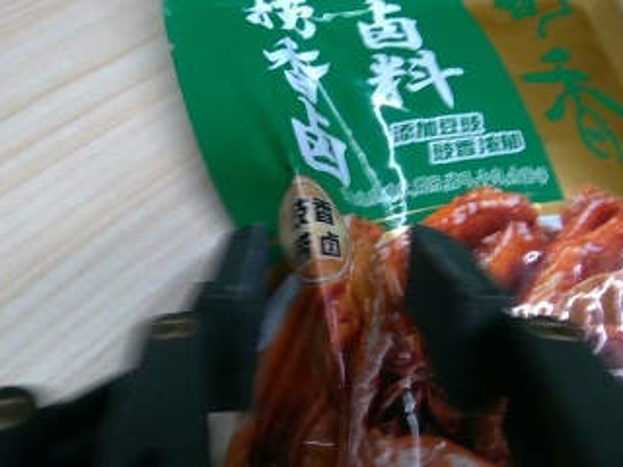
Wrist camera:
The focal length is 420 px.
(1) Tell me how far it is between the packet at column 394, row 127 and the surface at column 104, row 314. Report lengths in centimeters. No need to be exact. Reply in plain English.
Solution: The distance is about 9 cm.
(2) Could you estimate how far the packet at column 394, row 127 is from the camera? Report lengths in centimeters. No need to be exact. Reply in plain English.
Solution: Estimated at 11 cm.
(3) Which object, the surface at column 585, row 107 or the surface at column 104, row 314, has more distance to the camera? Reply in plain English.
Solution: The surface at column 585, row 107, by depth.
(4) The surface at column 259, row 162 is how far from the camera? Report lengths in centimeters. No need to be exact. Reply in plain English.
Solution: I'd estimate 11 cm.
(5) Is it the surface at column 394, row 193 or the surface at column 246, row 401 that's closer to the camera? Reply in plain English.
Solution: The closer one is the surface at column 246, row 401.
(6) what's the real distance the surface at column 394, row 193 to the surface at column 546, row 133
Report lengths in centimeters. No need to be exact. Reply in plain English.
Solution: About 5 cm apart.
